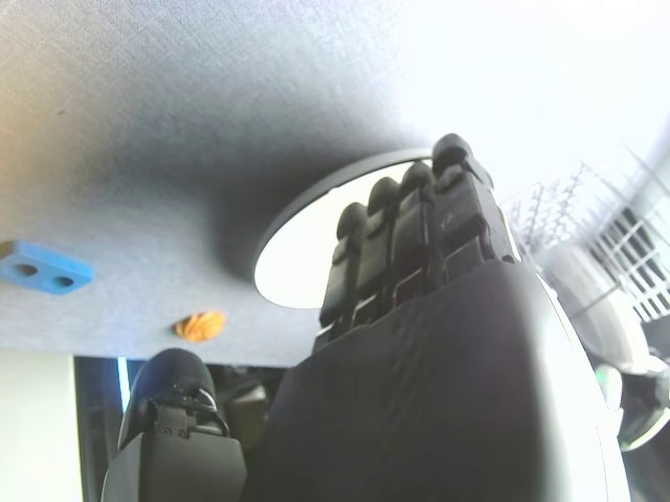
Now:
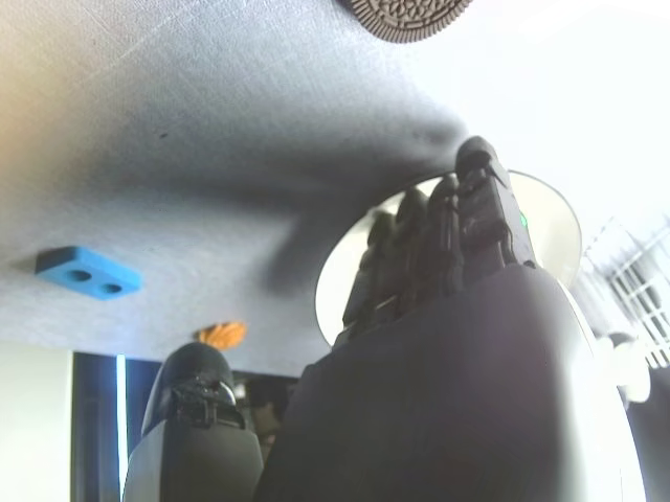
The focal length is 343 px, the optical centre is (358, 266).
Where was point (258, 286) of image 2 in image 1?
[221, 271]
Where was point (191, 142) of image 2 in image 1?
[92, 118]
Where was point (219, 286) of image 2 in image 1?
[178, 273]
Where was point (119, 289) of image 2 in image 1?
[71, 282]
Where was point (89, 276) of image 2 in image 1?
[35, 270]
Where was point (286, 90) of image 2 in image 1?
[172, 50]
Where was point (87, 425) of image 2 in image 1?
[93, 430]
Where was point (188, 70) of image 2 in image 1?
[63, 40]
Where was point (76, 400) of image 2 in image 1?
[81, 407]
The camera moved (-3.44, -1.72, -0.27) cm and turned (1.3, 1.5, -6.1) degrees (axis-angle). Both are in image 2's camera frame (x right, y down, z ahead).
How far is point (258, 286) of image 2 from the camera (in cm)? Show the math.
In image 1: (221, 271)
Lens distortion: small
Corrected for the turn = (221, 271) rotated by (-1.3, -1.5, 6.1) degrees = (210, 264)
Shift in x = 210 - 258 = -48 px
Pixels from centre = 210 - 358 = -148 px
Depth = (focal length · move right - pixels from centre · move ahead) / shift = (343 · (-3.44) - (-148) · (-0.27)) / (-48) = (-1179.92 - 39.96) / (-48) = -1219.88 / (-48) = 25.4 cm
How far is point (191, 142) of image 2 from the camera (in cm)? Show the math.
In image 1: (92, 118)
Lens distortion: small
Corrected for the turn = (92, 118) rotated by (-1.3, -1.5, 6.1) degrees = (97, 96)
Shift in x = 97 - 191 = -94 px
Pixels from centre = 97 - 358 = -261 px
Depth = (focal length · move right - pixels from centre · move ahead) / shift = (343 · (-3.44) - (-261) · (-0.27)) / (-94) = (-1179.92 - 70.47) / (-94) = -1250.39 / (-94) = 13.3 cm
